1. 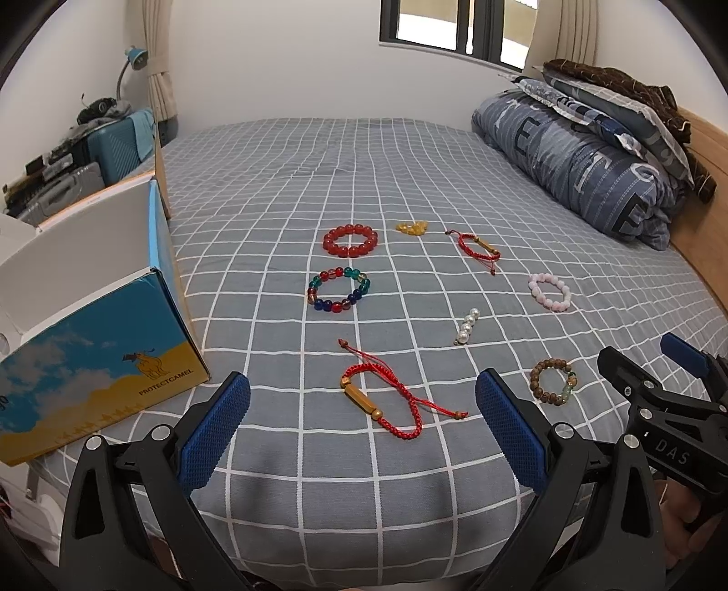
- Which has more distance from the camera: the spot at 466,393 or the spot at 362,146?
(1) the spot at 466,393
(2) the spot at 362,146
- (2) the spot at 362,146
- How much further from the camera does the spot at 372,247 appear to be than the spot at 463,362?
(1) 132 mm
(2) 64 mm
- (1) 132 mm
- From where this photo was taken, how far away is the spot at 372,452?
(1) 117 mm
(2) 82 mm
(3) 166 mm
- (3) 166 mm
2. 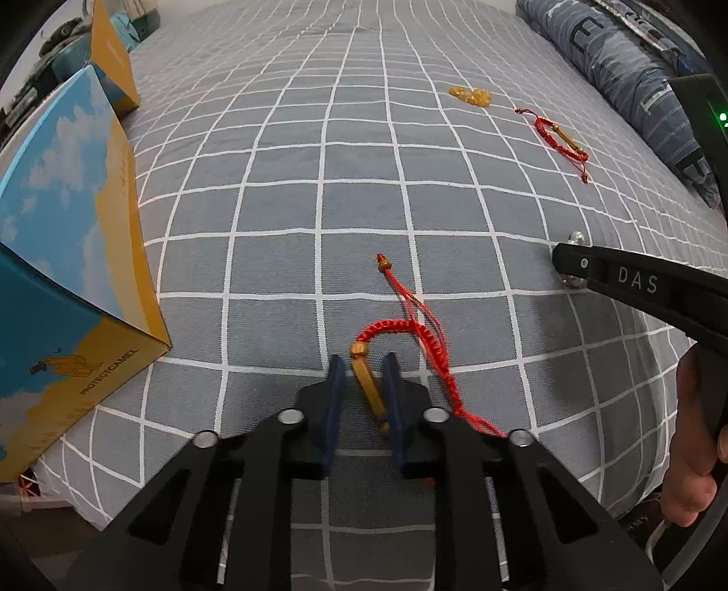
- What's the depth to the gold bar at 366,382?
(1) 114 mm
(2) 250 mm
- (1) 114 mm
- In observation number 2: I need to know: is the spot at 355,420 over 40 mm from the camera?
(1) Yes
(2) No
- (1) Yes
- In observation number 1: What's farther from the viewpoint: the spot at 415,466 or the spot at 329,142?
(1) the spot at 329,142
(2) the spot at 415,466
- (1) the spot at 329,142
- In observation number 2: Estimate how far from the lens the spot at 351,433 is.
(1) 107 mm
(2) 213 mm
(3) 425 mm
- (1) 107 mm
